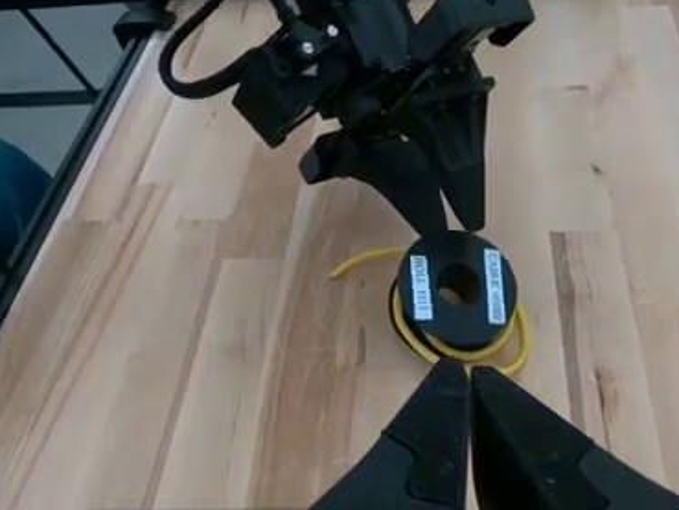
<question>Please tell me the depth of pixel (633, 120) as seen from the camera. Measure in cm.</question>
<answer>43.7 cm.</answer>
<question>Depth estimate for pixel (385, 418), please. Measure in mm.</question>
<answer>328 mm.</answer>
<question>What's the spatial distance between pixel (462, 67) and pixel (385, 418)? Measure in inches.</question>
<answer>7.6 in.</answer>
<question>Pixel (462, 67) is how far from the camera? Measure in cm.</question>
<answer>30.2 cm.</answer>
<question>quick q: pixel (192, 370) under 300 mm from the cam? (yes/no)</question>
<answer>No.</answer>
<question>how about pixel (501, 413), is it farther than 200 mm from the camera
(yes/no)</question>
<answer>No.</answer>
